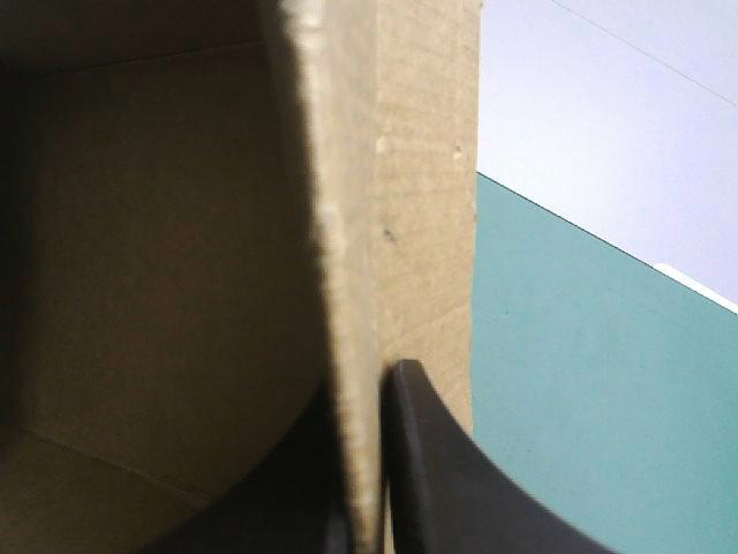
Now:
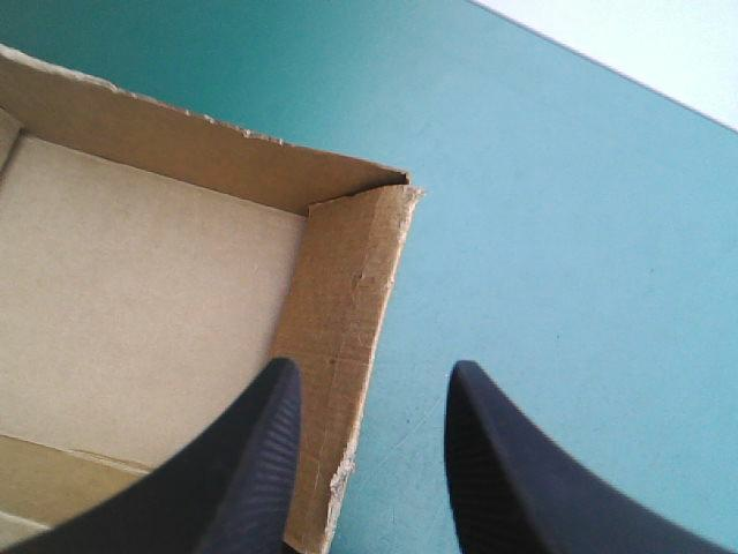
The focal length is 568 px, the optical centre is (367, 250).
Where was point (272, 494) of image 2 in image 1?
on the gripper
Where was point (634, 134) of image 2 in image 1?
[510, 222]
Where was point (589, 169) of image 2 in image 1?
[479, 244]
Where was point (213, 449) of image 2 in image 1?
on the gripper
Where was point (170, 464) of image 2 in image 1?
on the gripper
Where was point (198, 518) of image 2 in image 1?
on the gripper
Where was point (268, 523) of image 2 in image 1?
on the gripper
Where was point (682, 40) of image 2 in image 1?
[542, 161]
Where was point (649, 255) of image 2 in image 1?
[521, 308]
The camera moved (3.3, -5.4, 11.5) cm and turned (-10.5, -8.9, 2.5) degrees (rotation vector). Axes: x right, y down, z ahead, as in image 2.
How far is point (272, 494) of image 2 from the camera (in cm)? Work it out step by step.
Match in image 1: it moves with the camera, so can't triangulate
Estimated depth ≈ 9.4 cm
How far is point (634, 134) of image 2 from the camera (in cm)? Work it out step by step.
Match in image 1: (510, 222)
Lens distortion: small
Without the rotation = (510, 222) rotated by (10.5, 8.9, -2.5) degrees = (610, 102)
Disparity in y = 102 − 134 = -32 px
Pixels from centre = 102 − 250 = -148 px
Depth = (focal length × move down − pixels from centre × move ahead) ÷ disparity = (568 × (-5.4) − (-148) × 11.5) ÷ (-32) = (-3067.2 − (-1702)) ÷ (-32) = -1365.2 ÷ (-32) = 42.7 cm
